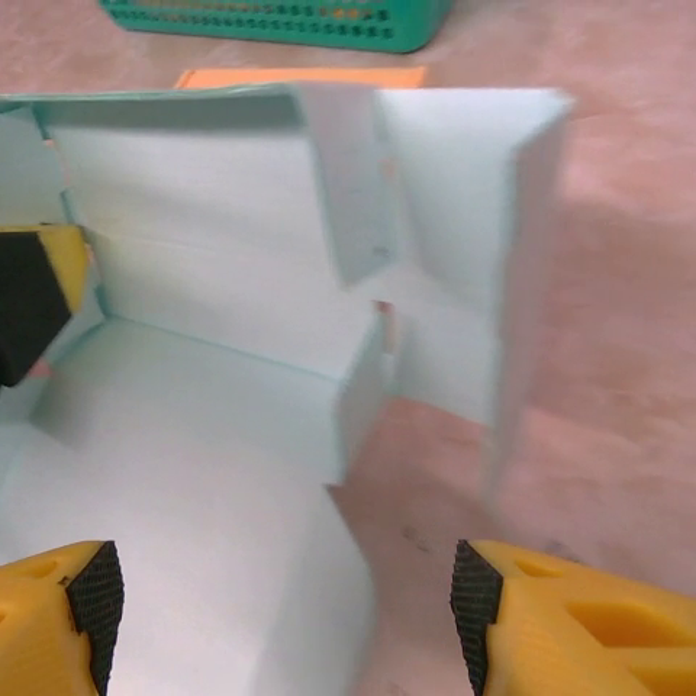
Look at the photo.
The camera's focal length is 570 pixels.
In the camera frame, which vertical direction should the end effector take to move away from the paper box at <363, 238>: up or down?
down
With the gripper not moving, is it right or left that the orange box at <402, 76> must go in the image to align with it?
left
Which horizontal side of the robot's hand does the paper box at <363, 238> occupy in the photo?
right
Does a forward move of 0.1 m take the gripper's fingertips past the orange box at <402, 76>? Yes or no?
no
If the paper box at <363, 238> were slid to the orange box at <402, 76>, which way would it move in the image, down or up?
up
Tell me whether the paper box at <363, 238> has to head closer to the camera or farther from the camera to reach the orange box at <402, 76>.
farther
